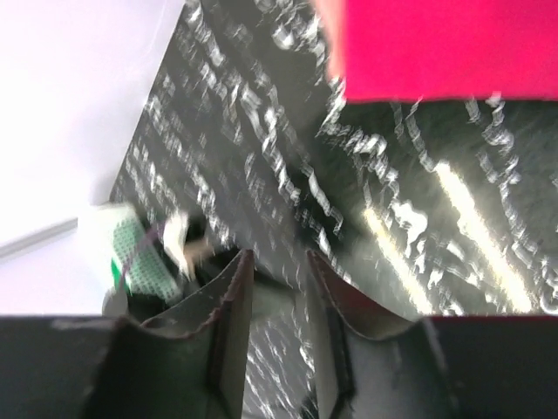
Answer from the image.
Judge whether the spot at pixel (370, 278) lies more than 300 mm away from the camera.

yep

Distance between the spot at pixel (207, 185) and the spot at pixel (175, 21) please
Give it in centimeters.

About 23.9 cm.

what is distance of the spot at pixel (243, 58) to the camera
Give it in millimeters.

It's about 392 mm away.

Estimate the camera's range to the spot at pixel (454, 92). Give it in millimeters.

Roughly 228 mm from the viewpoint.

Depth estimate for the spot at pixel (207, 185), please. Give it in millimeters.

It's about 564 mm away.

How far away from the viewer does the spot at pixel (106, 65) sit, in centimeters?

45.1 cm from the camera.

